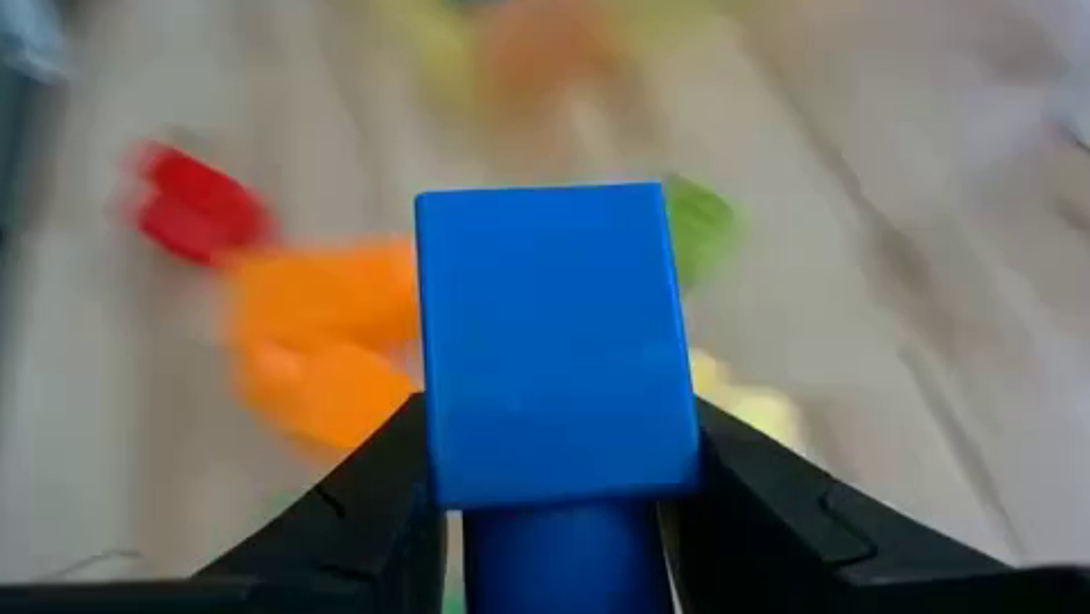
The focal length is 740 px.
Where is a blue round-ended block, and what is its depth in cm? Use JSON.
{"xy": [567, 579], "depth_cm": 8.2}
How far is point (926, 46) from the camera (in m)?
0.33
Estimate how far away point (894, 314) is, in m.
0.27
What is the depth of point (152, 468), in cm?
28.3
